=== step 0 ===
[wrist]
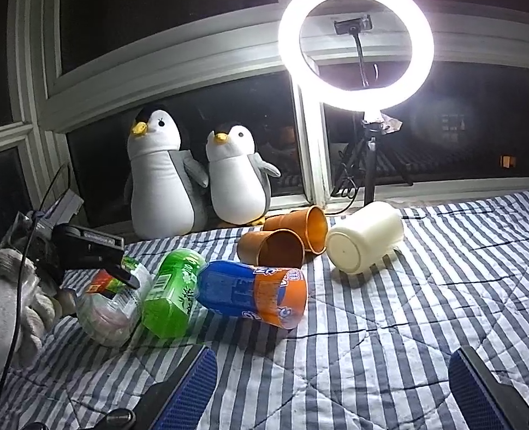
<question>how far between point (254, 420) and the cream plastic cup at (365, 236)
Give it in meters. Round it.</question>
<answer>roughly 0.26 meters</answer>
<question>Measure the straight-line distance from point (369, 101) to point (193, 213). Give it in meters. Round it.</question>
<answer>roughly 0.43 meters</answer>
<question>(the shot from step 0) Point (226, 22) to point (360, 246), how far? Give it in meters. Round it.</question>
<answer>roughly 0.56 meters</answer>
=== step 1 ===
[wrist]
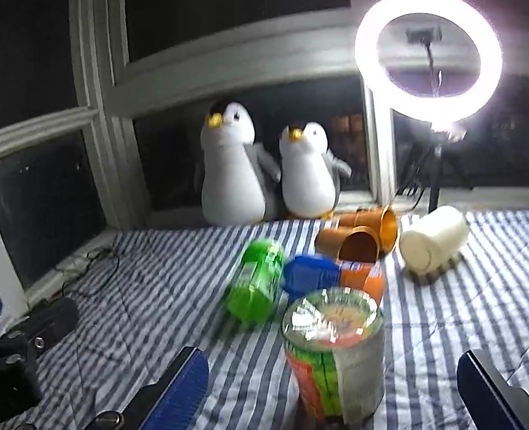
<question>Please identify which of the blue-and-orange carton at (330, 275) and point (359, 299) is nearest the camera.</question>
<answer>point (359, 299)</answer>
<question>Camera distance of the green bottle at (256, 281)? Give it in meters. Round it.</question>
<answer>roughly 0.43 meters</answer>
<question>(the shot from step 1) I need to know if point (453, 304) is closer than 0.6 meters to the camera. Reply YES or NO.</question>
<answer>YES</answer>
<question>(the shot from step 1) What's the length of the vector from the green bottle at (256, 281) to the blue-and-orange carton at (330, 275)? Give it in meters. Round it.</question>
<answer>roughly 0.10 meters</answer>
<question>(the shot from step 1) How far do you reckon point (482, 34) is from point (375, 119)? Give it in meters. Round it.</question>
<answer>roughly 0.33 meters</answer>
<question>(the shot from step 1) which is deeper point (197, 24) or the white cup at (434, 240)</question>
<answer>point (197, 24)</answer>
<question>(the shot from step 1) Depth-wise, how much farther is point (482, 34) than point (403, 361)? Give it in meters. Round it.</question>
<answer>roughly 0.10 meters</answer>
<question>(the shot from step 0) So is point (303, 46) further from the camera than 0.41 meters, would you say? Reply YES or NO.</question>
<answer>YES</answer>
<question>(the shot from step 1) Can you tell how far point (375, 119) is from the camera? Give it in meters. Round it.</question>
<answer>roughly 0.71 meters</answer>
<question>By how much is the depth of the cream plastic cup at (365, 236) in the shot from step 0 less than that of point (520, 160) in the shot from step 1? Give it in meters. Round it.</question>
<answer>0.24 meters</answer>
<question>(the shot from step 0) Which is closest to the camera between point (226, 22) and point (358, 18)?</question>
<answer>point (358, 18)</answer>
